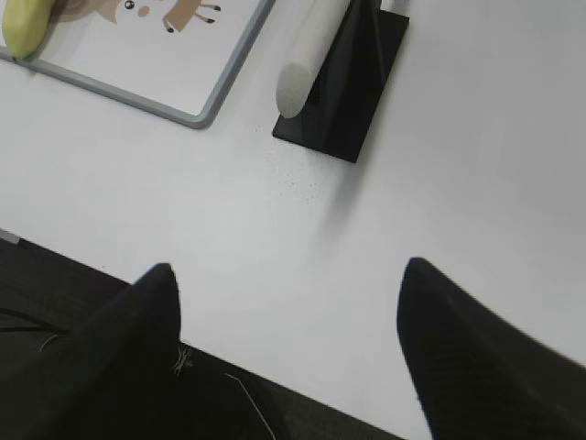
Q1. What distance is the spot at pixel 32,152 from the camera at? Tell me briefly.
A1. Somewhere near 40.3 centimetres.

Q2. Depth to the spot at pixel 60,37, please. Tell me briefly.
A2. The spot at pixel 60,37 sits about 43.4 centimetres away.

Q3. Depth reading at the spot at pixel 43,137? Tell me briefly.
A3. Looks like 40.7 centimetres.

